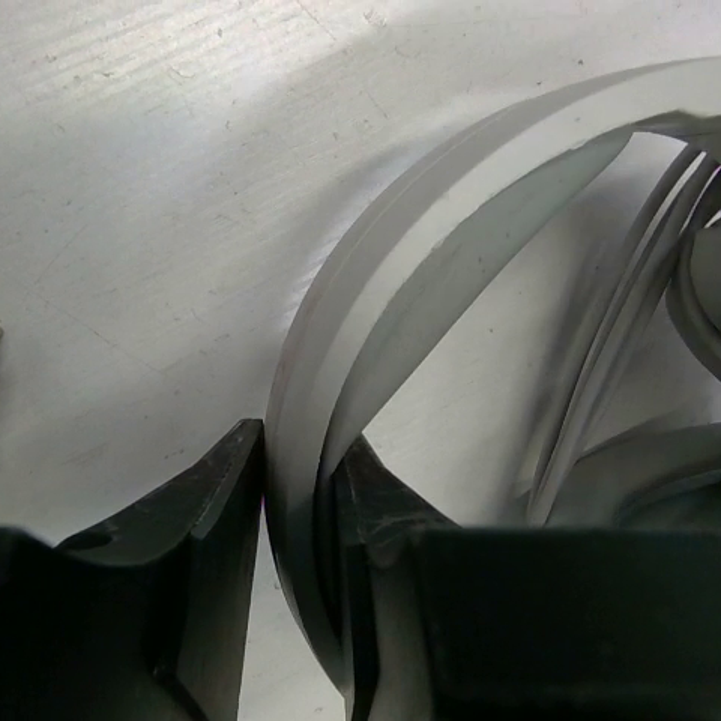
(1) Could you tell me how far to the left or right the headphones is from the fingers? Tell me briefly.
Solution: 9.5 centimetres right to line up with the headphones.
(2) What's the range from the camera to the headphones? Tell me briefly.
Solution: Roughly 13.1 centimetres.
